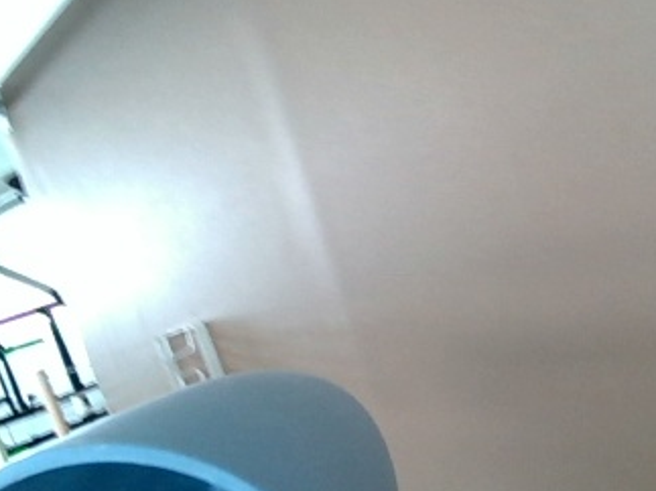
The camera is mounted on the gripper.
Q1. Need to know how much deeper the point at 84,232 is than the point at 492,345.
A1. About 23 inches

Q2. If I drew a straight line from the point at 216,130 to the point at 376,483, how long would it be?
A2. About 26 inches

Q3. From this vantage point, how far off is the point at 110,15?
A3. About 35 inches

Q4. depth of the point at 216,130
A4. About 31 inches

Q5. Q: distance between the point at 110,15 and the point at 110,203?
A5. About 10 inches

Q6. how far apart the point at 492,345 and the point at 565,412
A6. About 3 inches

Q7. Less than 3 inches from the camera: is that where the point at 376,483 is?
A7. Nope

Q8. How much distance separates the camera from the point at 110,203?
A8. About 41 inches

